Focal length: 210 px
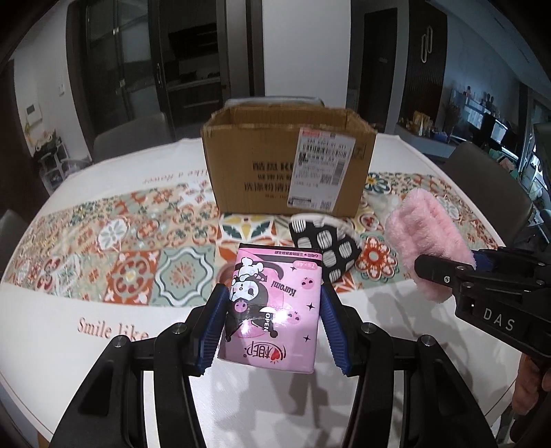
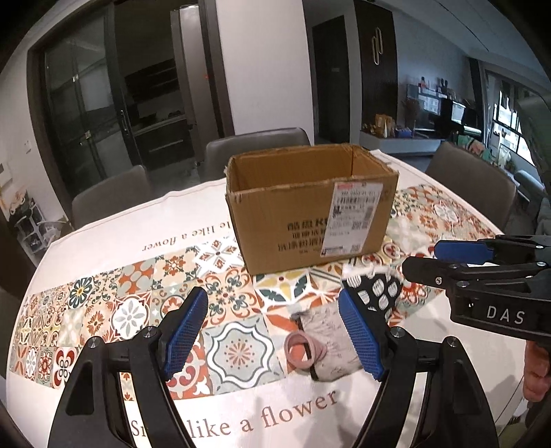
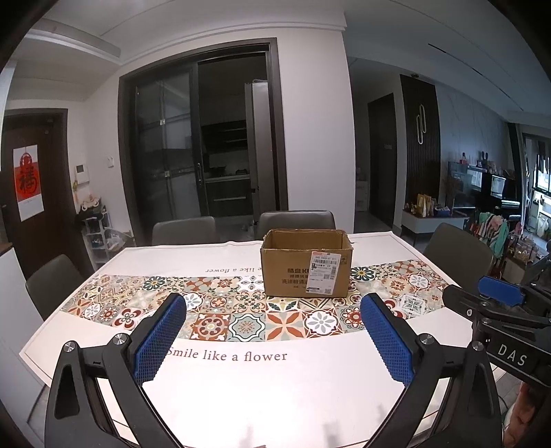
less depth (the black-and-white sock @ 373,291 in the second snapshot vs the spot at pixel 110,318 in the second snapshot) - the black-and-white sock @ 373,291 in the second snapshot
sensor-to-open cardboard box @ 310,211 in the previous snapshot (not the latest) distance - 10.1 inches
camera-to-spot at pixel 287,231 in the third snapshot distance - 25.2 inches
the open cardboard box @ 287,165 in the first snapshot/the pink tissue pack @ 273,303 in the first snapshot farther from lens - the open cardboard box
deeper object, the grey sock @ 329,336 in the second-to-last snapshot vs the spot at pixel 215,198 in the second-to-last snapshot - the spot at pixel 215,198 in the second-to-last snapshot
